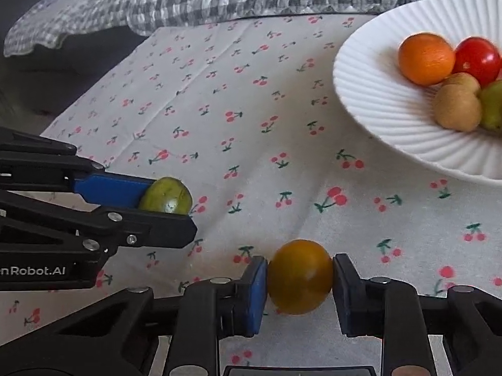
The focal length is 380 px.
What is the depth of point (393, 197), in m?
0.197
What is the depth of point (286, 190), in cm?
22.0
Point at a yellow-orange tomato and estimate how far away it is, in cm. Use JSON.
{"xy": [301, 267], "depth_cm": 12.7}
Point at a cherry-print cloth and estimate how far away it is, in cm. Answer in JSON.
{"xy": [233, 109], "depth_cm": 30.2}
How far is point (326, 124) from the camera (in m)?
0.251
